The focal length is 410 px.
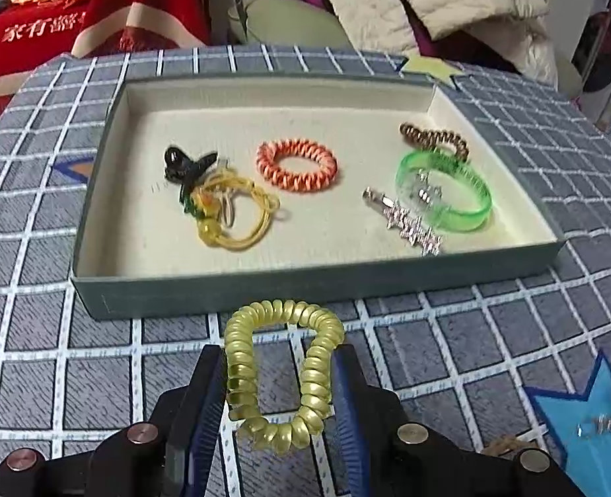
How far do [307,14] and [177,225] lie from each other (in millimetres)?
662

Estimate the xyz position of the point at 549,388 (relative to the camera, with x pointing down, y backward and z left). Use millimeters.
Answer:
(80, -196, -143)

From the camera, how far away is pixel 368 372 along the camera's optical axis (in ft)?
0.632

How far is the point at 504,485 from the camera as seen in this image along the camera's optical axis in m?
0.065

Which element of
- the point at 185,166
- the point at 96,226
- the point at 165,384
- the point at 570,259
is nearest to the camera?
the point at 165,384

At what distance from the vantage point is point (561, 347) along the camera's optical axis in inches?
8.50

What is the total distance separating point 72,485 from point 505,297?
0.812ft

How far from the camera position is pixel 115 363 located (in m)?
0.174

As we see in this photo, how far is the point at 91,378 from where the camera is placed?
6.54 inches

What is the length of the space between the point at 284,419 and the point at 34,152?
275 millimetres

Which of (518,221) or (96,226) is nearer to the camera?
(96,226)

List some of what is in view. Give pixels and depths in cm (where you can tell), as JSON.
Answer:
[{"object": "yellow coil hair tie", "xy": [316, 382]}, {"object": "grey-green tray", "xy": [314, 275], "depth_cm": 18.9}]

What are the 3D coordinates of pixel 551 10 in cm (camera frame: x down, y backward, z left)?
(-83.6, -106.8, -88.4)

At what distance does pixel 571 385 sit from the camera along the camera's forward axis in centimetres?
19.8

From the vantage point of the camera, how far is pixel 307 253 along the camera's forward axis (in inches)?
9.26

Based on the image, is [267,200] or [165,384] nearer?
[165,384]

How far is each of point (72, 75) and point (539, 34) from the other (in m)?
0.987

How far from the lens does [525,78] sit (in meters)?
0.548
